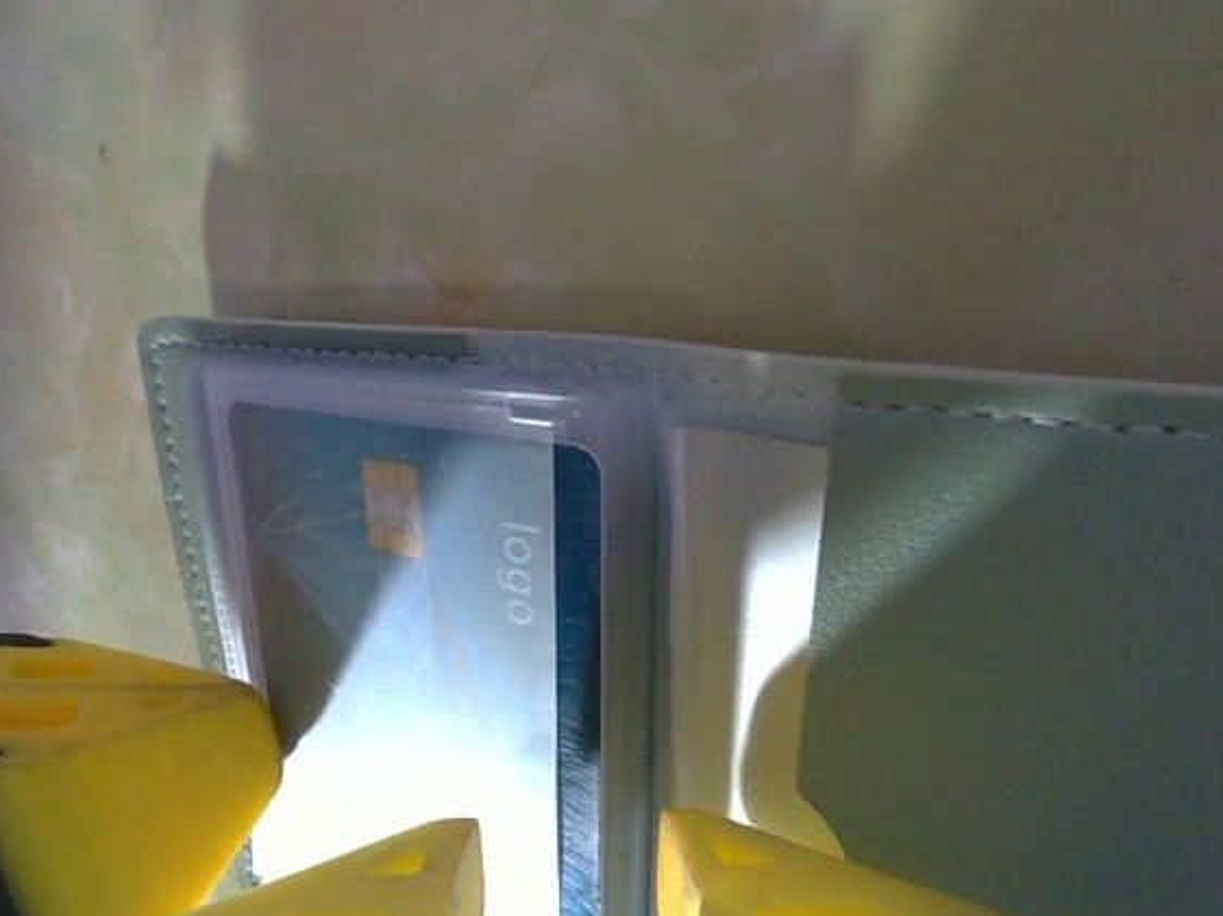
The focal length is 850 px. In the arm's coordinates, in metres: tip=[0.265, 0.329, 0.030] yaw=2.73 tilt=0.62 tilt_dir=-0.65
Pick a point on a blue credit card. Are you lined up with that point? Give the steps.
Blue credit card: pixel (442, 632)
Spot straight below the gripper: (586, 839)
Error right in the image ≈ -0.018 m
Error up in the image ≈ 0.022 m
Image right, in the arm's axes = (cos(yaw), sin(yaw)) = (cos(2.73), sin(2.73)) = (-0.916, 0.400)
Image up, in the arm's axes = (-sin(yaw), cos(yaw)) = (-0.400, -0.916)
Move = error right × image right + error up × image up = -0.018 × (-0.916, 0.400) + 0.022 × (-0.400, -0.916) = (0.008, -0.027) m
New position = tip + move = (0.265, 0.329) + (0.008, -0.027) = (0.273, 0.302) m
Length of the move = √(0.008² + (-0.027)²) = 0.028 m
Lined up (within 0.02 m)? 0.028 ≥ 0.02, so no
